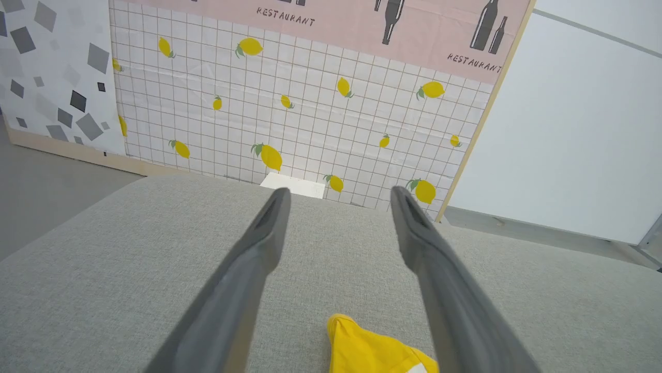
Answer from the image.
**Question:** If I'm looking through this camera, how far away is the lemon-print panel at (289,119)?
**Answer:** 89.5 cm

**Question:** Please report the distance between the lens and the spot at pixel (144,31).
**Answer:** 79.8 cm

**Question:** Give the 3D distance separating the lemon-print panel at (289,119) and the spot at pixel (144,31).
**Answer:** 54.6 cm

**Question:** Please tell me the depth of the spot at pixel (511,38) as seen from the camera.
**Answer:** 74.6 cm

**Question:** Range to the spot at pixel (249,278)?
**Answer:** 7.1 cm

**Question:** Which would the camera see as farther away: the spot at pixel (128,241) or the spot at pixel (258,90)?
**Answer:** The spot at pixel (258,90)

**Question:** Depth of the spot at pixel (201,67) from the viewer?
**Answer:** 83.9 cm

